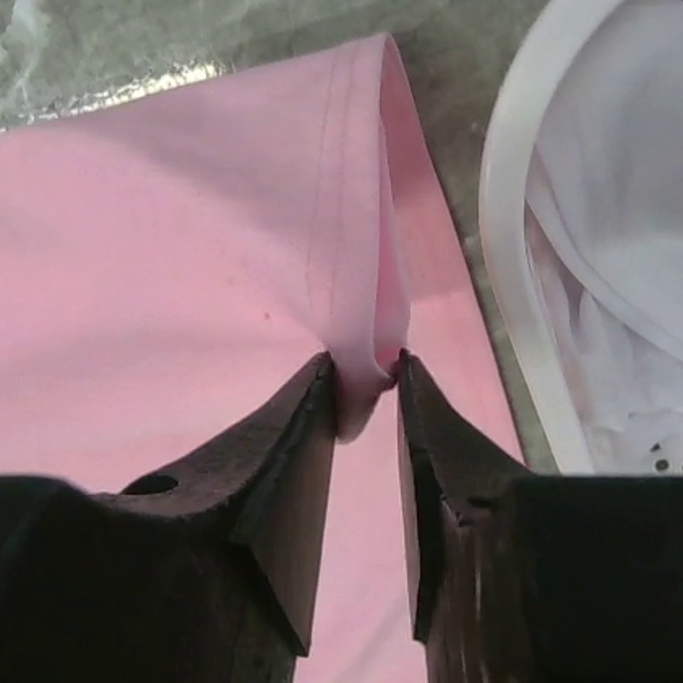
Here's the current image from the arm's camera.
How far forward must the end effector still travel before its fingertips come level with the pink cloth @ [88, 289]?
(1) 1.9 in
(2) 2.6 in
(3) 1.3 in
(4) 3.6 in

2

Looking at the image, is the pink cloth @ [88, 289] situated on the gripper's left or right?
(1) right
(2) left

2

